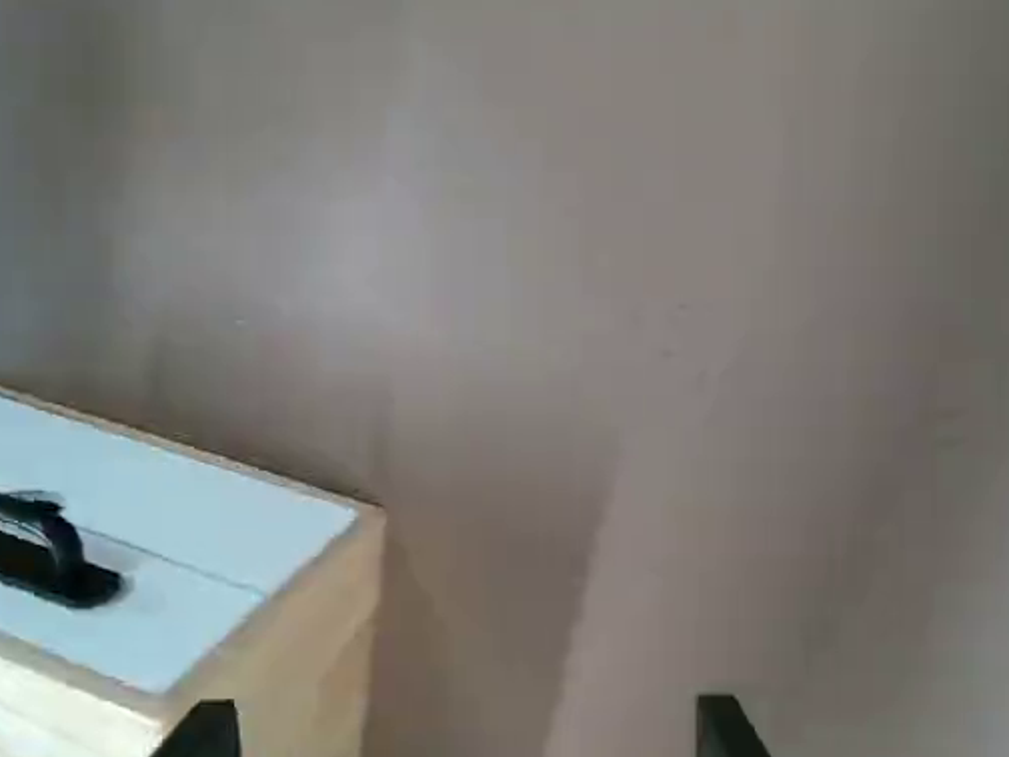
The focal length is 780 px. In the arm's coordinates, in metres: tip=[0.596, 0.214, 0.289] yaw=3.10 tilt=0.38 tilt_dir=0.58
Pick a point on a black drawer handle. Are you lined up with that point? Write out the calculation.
Black drawer handle: at (49, 567)
Where the gripper would land: (670, 363)
Gap right in the image ≈ -0.275 m
Gap up in the image ≈ -0.083 m
Image right, in the arm's axes = (cos(yaw), sin(yaw)) = (cos(3.10), sin(3.10)) = (-0.999, 0.042)
Image up, in the arm's axes = (-sin(yaw), cos(yaw)) = (-0.042, -0.999)
Move = gap right × image right + gap up × image up = -0.275 × (-0.999, 0.042) + (-0.083) × (-0.042, -0.999) = (0.278, 0.071) m
Goal = tip + move = (0.596, 0.214) + (0.278, 0.071) = (0.874, 0.285) m
Length of the move = √(0.278² + 0.071²) = 0.287 m
Lined up (within 0.02 m)? 0.287 ≥ 0.02, so no
